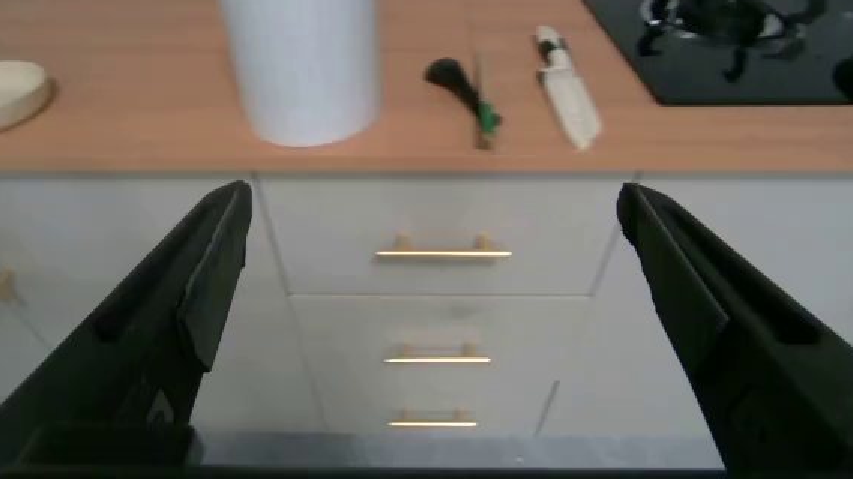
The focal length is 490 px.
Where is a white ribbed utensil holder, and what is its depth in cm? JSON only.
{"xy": [293, 35], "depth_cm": 38.4}
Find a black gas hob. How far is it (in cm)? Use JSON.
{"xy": [742, 29], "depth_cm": 62.4}
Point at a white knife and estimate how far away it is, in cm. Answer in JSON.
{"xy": [568, 84], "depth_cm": 51.8}
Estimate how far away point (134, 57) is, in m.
0.609
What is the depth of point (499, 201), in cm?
49.0
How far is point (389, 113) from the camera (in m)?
0.497
